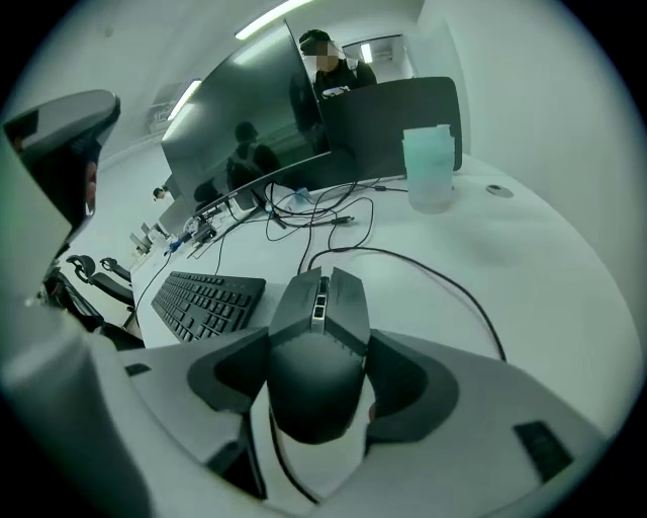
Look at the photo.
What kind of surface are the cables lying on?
A white desk
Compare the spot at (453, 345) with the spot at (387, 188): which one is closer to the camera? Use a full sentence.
Comparing the spot at (453, 345) with the spot at (387, 188), the nearer to the camera is the spot at (453, 345).
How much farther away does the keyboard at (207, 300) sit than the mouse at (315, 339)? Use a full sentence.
From the camera, the keyboard at (207, 300) is more distant than the mouse at (315, 339) by 118 mm.
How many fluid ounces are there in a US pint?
There are 16 US fluid ounces in a US pint.
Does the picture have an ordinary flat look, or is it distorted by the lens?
It has a strong fisheye distortion, with dark, rounded corners.
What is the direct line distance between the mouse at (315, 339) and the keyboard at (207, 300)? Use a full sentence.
The actual distance between the mouse at (315, 339) and the keyboard at (207, 300) is close to 207 mm.
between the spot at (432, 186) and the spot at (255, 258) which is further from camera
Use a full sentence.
Seen from the camera, of the spot at (432, 186) and the spot at (255, 258) the further one is the spot at (255, 258).
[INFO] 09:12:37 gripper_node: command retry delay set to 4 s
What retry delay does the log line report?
The log reports a retry delay of 4 s.
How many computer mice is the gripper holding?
Just one
